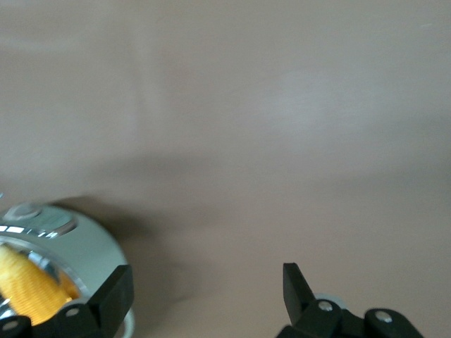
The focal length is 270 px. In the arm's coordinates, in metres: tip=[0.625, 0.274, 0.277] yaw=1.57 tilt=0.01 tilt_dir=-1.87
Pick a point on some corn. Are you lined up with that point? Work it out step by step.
Corn: at (35, 295)
Spot straight below the gripper: (219, 187)
Gap right in the picture: about -0.247 m
Gap up in the picture: about -0.127 m
Picture right, in the arm's axes = (cos(yaw), sin(yaw)) = (cos(1.57), sin(1.57)) = (0.001, 1.000)
Picture up, in the arm's axes = (-sin(yaw), cos(yaw)) = (-1.000, 0.001)
Move = gap right * picture right + gap up * picture up = -0.247 * (0.001, 1.000) + (-0.127) * (-1.000, 0.001) = (0.127, -0.247) m
Goal = tip + move = (0.625, 0.274) + (0.127, -0.247) = (0.752, 0.027) m
Length of the move = sqrt(0.127^2 + (-0.247)^2) = 0.278 m
Lined up (within 0.02 m)? 0.278 >= 0.02, so no
